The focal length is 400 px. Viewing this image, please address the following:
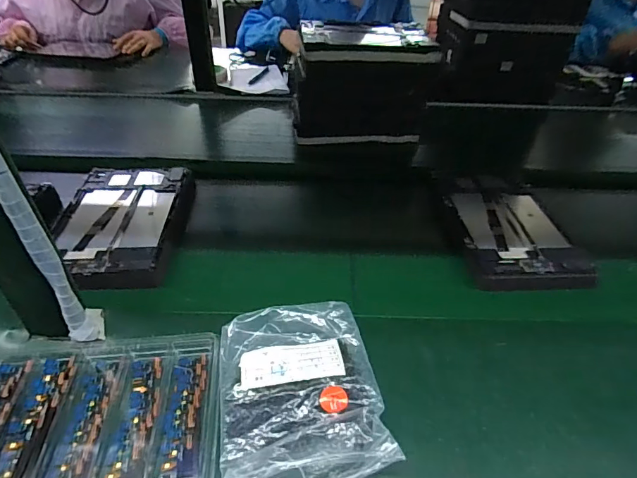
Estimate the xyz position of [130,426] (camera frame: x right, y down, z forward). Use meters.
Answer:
(-0.164, 0.164, 0.351)

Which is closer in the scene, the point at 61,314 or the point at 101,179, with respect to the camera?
the point at 61,314

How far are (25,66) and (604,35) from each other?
5.580ft

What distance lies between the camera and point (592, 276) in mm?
500

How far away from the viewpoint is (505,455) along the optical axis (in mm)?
348

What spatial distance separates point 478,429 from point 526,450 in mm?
41

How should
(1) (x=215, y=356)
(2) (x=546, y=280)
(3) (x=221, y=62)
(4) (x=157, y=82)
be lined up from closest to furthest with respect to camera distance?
(1) (x=215, y=356), (2) (x=546, y=280), (3) (x=221, y=62), (4) (x=157, y=82)

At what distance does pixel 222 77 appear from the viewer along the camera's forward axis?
3.376 feet

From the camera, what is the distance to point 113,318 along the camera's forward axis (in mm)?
441

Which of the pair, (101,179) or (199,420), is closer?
(199,420)

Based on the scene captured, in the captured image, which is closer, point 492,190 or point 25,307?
point 25,307

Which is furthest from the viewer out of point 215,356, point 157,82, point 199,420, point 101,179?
point 157,82

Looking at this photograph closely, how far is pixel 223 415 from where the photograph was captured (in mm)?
357

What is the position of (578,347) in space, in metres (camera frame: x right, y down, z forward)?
(0.281, 0.117, 0.434)

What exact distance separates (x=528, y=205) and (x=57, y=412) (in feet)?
2.084

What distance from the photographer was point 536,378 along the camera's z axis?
0.404m

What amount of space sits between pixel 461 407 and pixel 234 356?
0.733 feet

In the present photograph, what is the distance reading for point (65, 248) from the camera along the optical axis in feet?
1.641

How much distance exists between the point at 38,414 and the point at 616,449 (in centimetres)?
51.0

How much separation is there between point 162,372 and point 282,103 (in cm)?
78.9

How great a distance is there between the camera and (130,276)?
0.481 m

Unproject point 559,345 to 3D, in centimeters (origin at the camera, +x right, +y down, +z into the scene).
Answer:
(26.2, 11.6, 43.5)

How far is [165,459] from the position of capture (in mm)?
330
